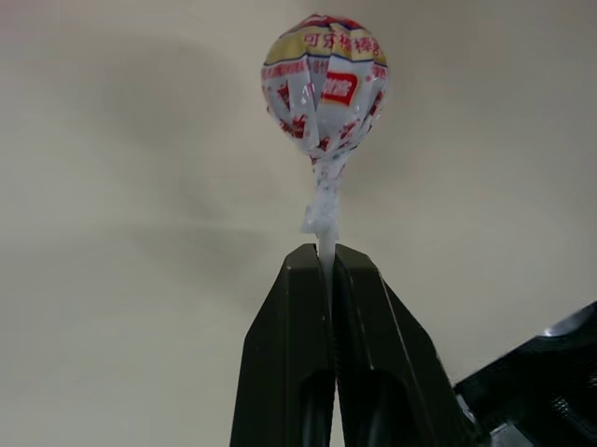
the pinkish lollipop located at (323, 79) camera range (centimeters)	8
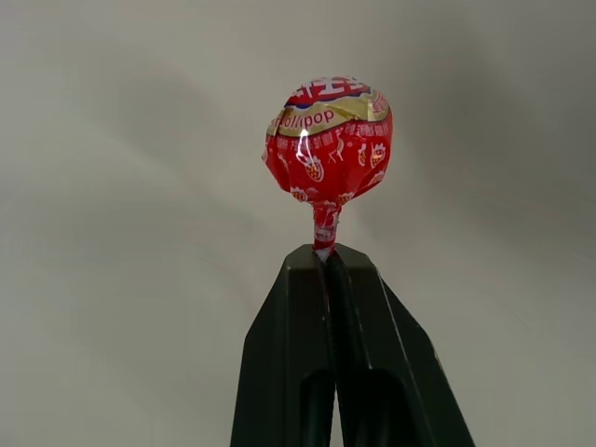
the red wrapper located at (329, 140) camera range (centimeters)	8
